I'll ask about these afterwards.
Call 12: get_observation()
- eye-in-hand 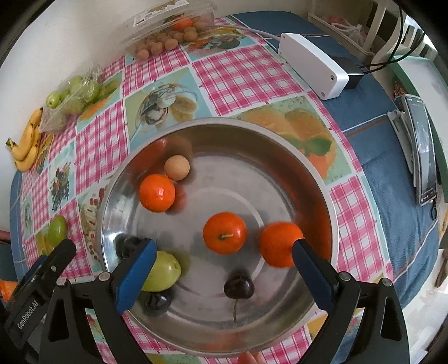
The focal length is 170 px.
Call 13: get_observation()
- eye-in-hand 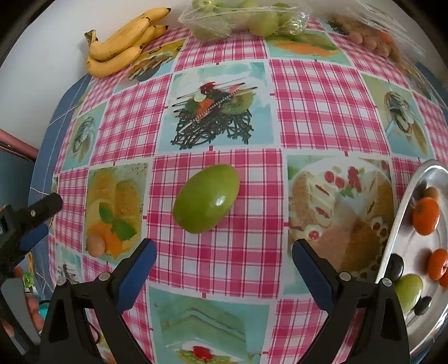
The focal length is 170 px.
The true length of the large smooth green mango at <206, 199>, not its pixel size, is six centimetres.
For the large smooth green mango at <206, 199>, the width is four centimetres.
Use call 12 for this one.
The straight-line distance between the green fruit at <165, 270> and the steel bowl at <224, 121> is fourteen centimetres.
